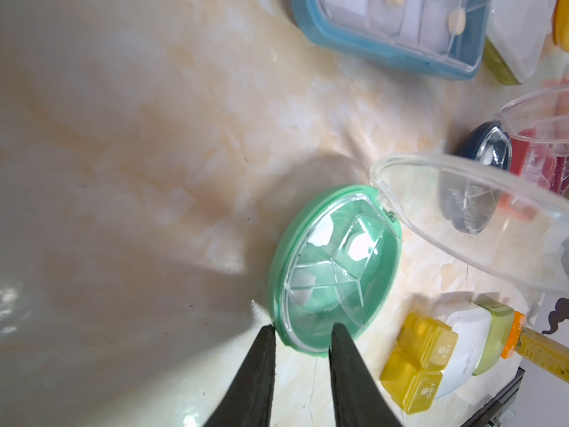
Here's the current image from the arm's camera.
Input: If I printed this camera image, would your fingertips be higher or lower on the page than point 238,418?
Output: higher
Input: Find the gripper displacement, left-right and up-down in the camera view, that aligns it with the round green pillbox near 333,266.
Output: 1.5 cm right and 1.7 cm up
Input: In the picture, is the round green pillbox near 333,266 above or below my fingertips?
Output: above
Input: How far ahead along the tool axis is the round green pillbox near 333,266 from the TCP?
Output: 2.3 cm
